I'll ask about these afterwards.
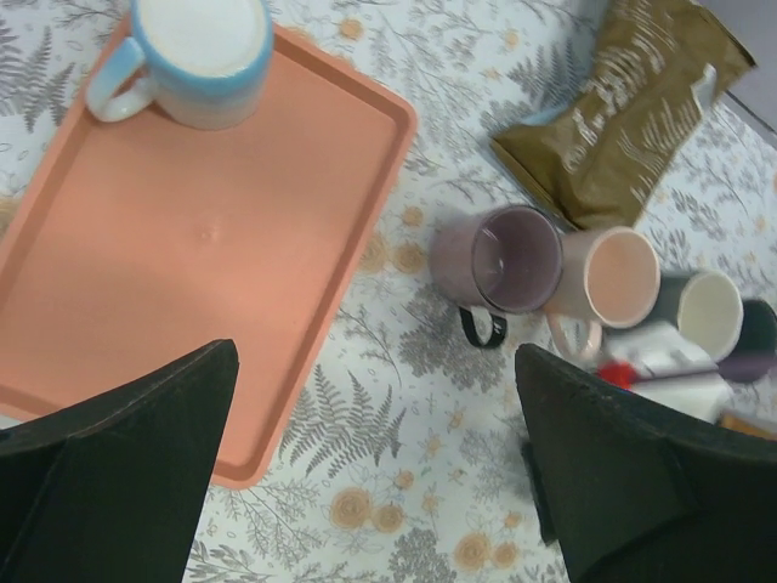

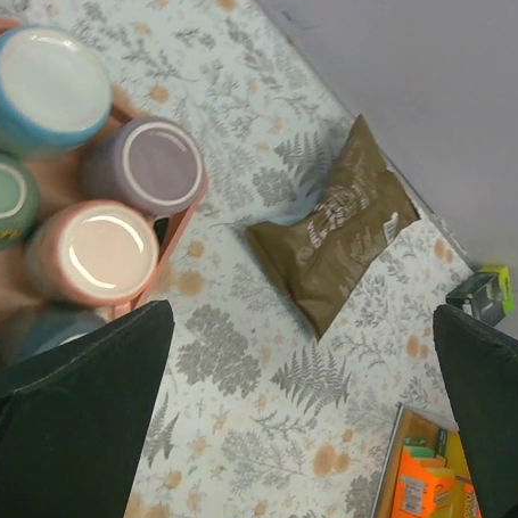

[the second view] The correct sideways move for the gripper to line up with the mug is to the left.
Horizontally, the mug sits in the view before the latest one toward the left.
